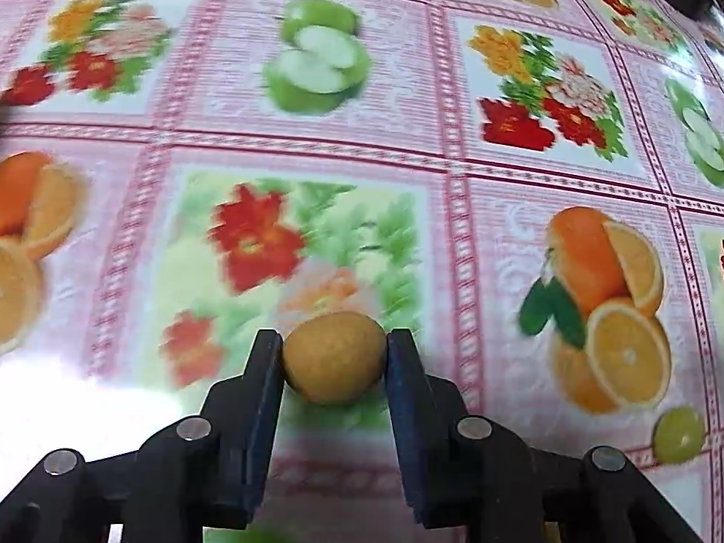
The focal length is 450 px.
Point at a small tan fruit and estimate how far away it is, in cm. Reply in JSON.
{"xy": [333, 356], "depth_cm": 10.8}
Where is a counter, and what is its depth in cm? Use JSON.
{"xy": [502, 157], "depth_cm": 18.6}
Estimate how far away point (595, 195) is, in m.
0.181
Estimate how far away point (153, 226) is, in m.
0.156
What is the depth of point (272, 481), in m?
0.118
